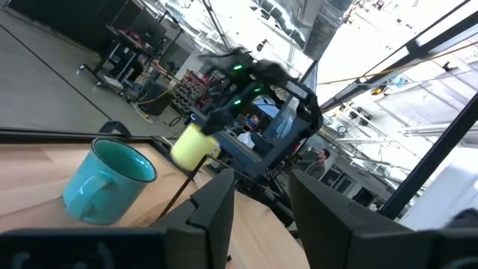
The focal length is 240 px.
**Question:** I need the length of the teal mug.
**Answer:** Estimated 13.5 cm.

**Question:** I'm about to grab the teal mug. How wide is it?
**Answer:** 9.1 cm or so.

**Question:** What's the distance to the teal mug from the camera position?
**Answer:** Its depth is about 32.9 cm.

